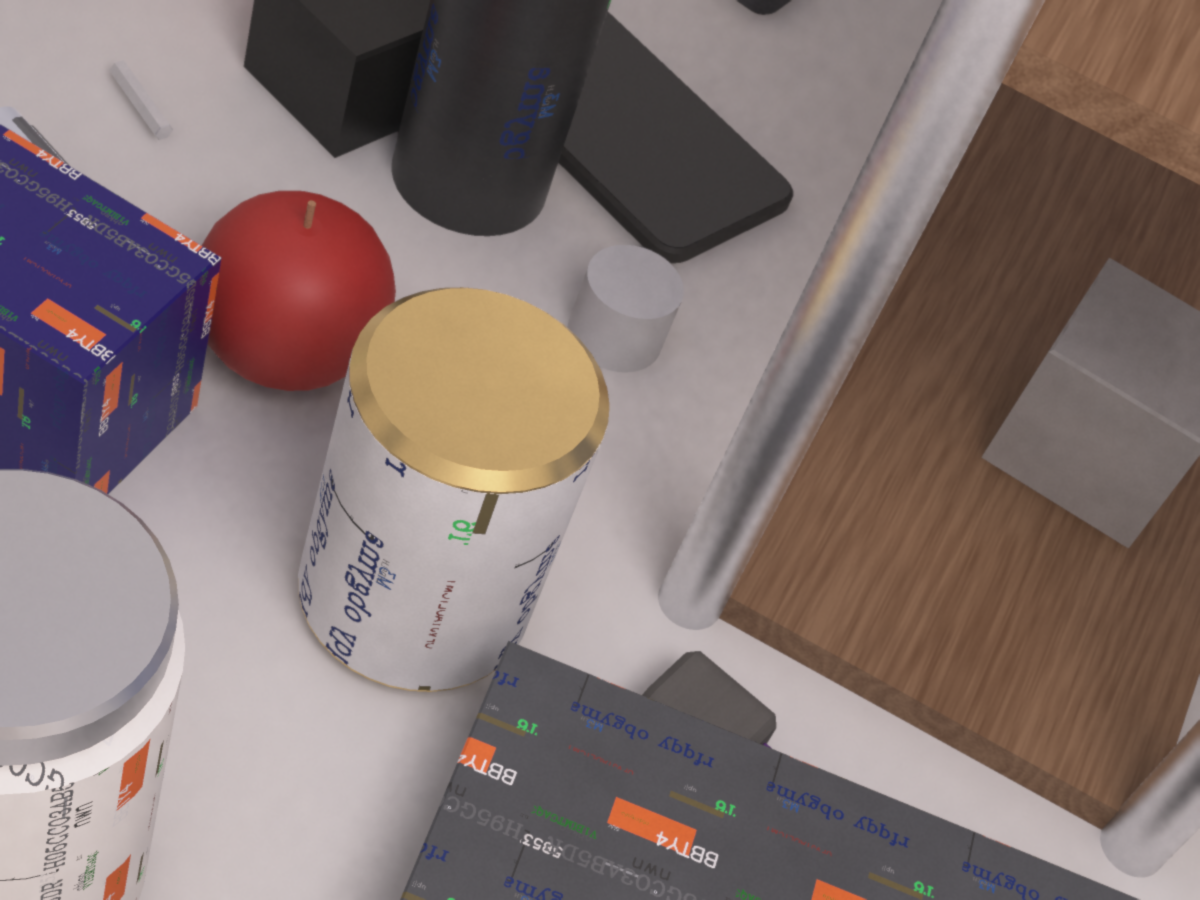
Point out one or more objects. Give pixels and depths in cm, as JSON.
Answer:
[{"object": "can", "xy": [448, 485], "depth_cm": 55.2}]

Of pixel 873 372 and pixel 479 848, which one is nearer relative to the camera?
pixel 479 848

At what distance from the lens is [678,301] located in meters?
0.726

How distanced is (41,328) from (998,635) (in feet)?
1.064

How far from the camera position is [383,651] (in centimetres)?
61.5

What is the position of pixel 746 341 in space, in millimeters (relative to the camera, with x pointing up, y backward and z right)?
(40, -764, 54)

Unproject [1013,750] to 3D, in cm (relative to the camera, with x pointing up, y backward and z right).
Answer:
(-9.6, -66.2, 13.3)

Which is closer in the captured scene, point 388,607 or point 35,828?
point 35,828

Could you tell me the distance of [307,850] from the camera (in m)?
0.592

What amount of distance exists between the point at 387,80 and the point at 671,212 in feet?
0.388

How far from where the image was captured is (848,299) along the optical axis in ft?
1.820

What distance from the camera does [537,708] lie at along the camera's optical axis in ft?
1.941

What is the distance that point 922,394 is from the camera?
2.469ft

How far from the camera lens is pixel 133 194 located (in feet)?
2.404

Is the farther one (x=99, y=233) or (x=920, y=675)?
(x=920, y=675)

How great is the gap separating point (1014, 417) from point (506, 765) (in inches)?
9.59

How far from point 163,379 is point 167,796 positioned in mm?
130

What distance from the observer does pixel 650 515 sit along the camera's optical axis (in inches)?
27.60
